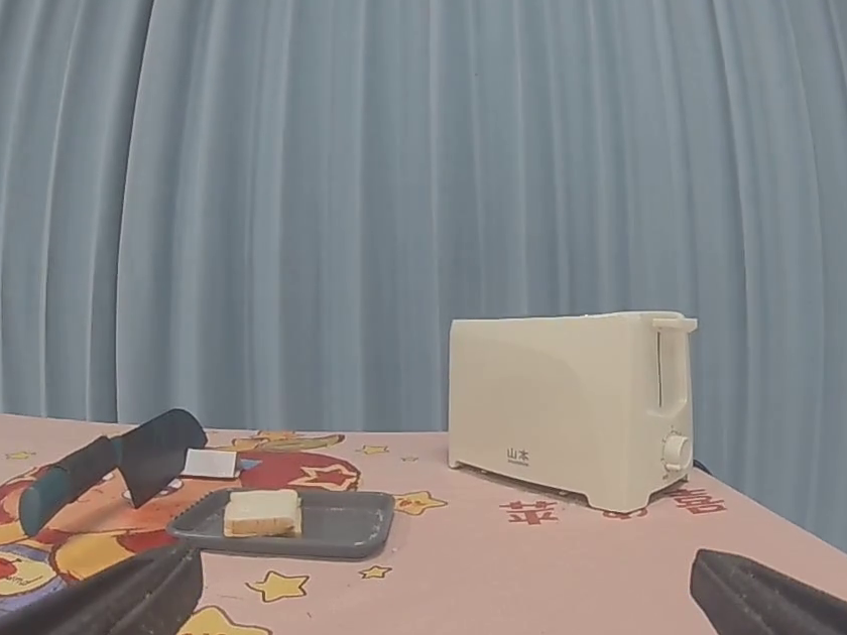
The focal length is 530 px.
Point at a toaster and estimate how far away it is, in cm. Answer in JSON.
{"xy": [568, 403], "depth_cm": 42.4}
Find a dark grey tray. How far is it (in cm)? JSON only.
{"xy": [346, 526], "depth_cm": 36.4}
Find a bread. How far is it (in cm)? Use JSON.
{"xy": [252, 510], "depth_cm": 33.8}
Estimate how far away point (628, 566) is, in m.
0.298
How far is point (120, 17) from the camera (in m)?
1.259
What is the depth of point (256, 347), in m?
1.257
